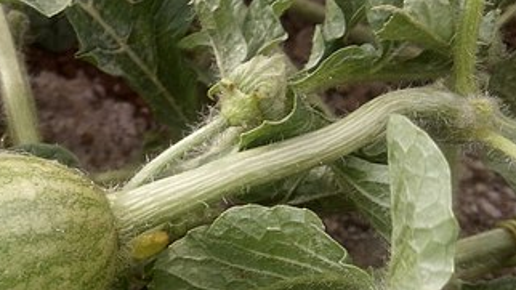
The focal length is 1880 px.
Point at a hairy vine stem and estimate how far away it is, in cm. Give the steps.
Pixel: (276, 159)
Edge pixels: (116, 217), (459, 95)
Apparent span = sqrt((459 - 116)^2 + (217 - 95)^2) = 364 px
True span: about 7.2 cm
Distance from the camera = focal length * true span / apparent span = 1880 * 7.2 / 364 = 37.2 cm
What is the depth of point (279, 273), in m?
0.37
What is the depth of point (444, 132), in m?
0.39
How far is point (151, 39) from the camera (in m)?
0.44
